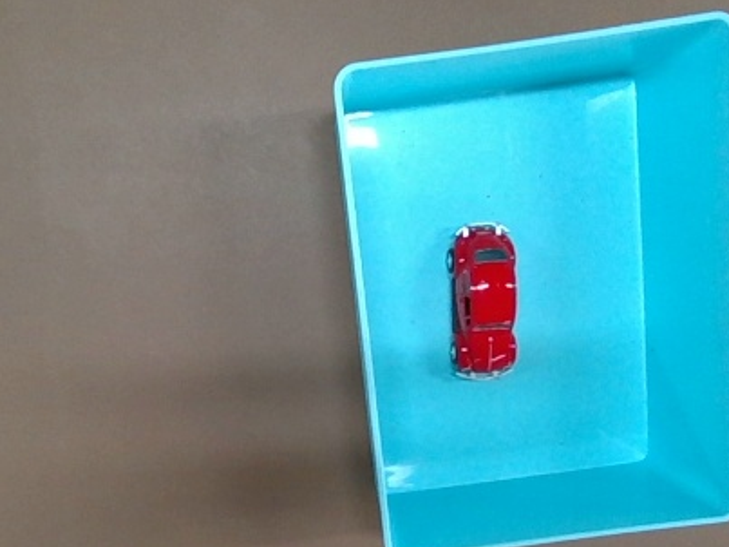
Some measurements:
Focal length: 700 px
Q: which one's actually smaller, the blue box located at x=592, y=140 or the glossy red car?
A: glossy red car
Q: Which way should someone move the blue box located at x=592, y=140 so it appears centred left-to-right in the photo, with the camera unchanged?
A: left
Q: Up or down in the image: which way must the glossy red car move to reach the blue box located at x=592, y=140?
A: up
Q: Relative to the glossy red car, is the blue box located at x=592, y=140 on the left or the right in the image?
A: right
